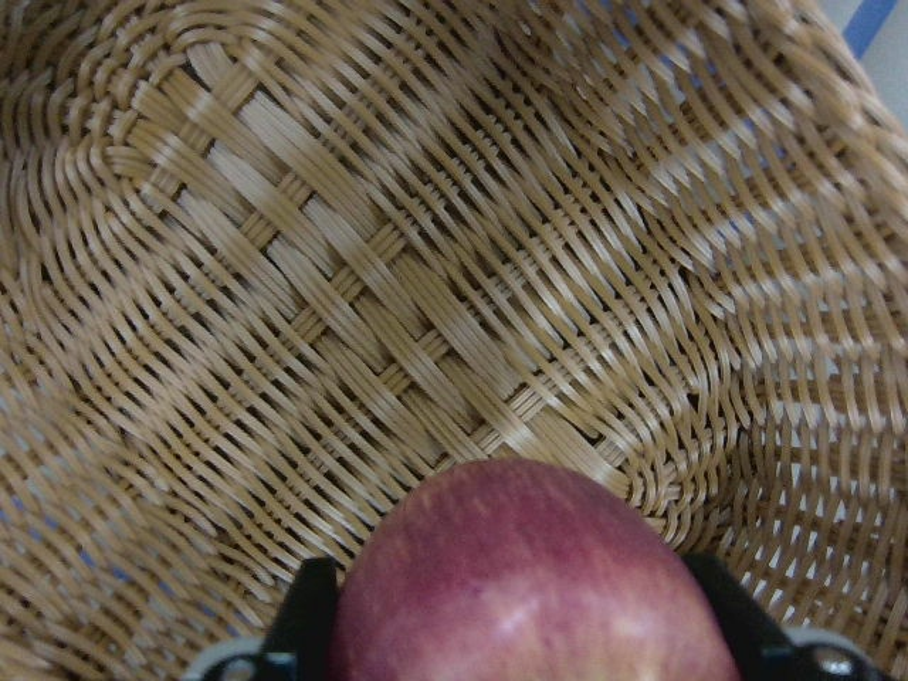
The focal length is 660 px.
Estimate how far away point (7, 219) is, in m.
0.191
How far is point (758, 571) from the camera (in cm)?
21.7
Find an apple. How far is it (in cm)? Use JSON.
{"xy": [508, 571], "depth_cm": 11.4}
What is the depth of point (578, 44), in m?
0.182
